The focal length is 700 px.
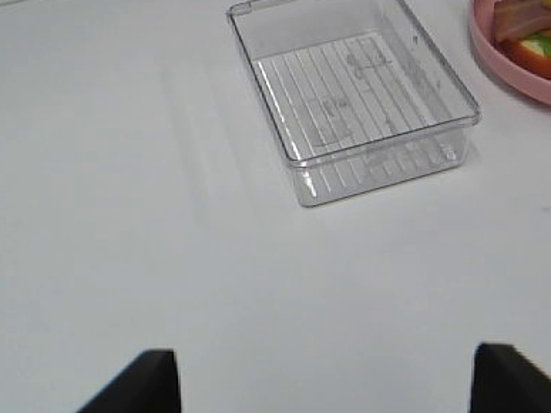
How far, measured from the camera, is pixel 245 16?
0.56 metres

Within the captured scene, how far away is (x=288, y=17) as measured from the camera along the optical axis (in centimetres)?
57.5

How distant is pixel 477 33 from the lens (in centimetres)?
55.1

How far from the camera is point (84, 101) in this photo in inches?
22.65

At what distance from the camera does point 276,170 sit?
50.4 cm

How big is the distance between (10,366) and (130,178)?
0.15m

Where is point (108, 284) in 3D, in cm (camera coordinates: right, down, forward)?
(-10.4, 4.9, 45.0)

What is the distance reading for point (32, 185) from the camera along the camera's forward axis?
1.694ft

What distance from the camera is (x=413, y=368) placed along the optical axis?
387 millimetres

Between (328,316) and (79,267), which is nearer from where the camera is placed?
(328,316)

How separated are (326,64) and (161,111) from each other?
0.457 feet

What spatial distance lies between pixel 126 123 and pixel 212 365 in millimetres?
230

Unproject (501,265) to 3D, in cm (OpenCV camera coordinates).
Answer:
(14.0, 3.7, 42.8)

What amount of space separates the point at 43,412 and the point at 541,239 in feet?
1.02

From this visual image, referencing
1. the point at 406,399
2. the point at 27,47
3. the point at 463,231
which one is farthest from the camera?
the point at 27,47

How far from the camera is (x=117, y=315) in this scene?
1.423 feet

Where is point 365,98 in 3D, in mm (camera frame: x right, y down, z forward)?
(70, -84, 545)

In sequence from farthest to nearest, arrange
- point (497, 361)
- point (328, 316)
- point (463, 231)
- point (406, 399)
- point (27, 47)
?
point (27, 47)
point (463, 231)
point (328, 316)
point (406, 399)
point (497, 361)

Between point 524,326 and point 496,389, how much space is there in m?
0.32

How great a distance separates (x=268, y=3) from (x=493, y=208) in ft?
0.80

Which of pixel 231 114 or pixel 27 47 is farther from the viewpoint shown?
pixel 27 47

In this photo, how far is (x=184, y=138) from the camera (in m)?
0.54

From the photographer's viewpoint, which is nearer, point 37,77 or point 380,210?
point 380,210
